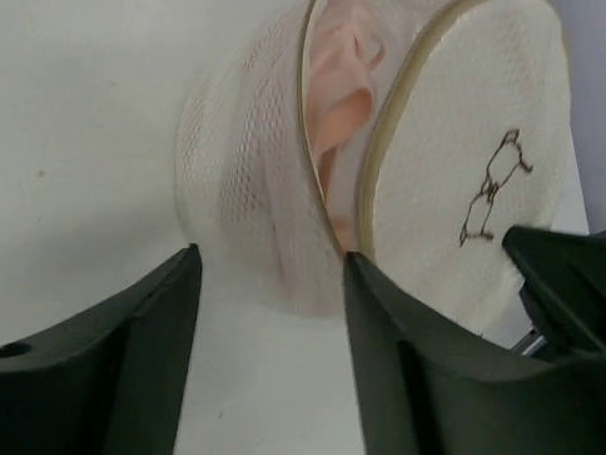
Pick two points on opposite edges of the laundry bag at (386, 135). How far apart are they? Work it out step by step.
Actual span ≈ 22.0 cm
Endpoints: (219, 62), (555, 210)
Span in pixels = sqrt((555 - 219)^2 + (210 - 62)^2) = 367 px
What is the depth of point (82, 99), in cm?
26.8
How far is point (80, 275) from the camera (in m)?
0.263
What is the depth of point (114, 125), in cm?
27.8
